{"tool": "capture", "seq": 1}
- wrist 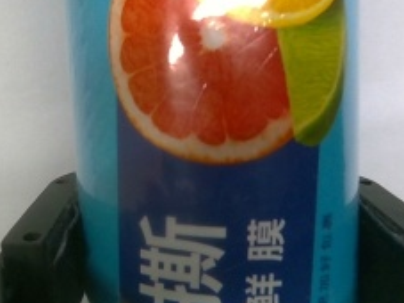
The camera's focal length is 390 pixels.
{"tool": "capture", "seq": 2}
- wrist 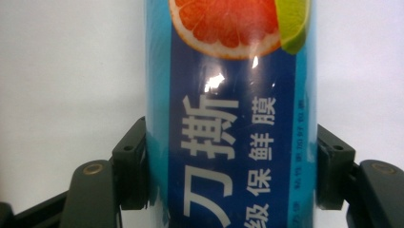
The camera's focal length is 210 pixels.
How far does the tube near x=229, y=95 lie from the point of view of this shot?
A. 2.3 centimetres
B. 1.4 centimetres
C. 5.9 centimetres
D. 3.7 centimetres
C
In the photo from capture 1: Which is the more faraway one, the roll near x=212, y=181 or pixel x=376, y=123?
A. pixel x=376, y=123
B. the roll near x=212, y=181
A
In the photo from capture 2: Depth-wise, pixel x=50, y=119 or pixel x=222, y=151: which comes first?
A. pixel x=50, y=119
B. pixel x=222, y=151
B
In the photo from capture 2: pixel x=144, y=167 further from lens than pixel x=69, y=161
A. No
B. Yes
A
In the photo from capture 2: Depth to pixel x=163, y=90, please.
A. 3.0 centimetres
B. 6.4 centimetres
B
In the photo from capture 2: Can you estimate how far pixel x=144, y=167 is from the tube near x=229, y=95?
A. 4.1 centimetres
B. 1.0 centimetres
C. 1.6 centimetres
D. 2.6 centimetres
A
